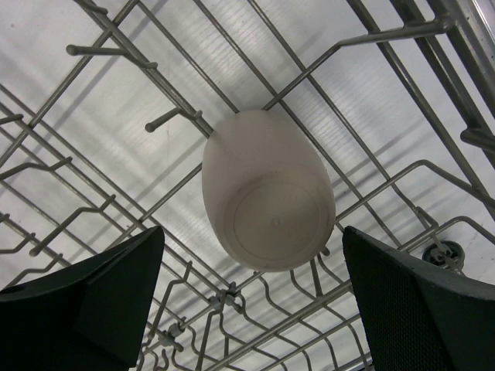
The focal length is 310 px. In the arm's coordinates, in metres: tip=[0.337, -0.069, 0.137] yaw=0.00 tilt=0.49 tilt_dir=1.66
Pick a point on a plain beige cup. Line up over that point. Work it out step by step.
Plain beige cup: pixel (268, 195)
Where the gripper would land: (250, 226)
Error right in the picture ≈ 0.008 m
Error up in the picture ≈ 0.024 m
Picture right, in the arm's axes = (cos(yaw), sin(yaw)) = (cos(0.00), sin(0.00)) = (1.000, 0.000)
Picture up, in the arm's axes = (-sin(yaw), cos(yaw)) = (0.000, 1.000)
Move = error right * picture right + error up * picture up = 0.008 * (1.000, 0.000) + 0.024 * (0.000, 1.000) = (0.008, 0.024) m
New position = tip + move = (0.337, -0.069) + (0.008, 0.024) = (0.345, -0.045) m
Length of the move = sqrt(0.008^2 + 0.024^2) = 0.025 m
Lined up to begin with (within 0.02 m)? 0.025 >= 0.02, so no
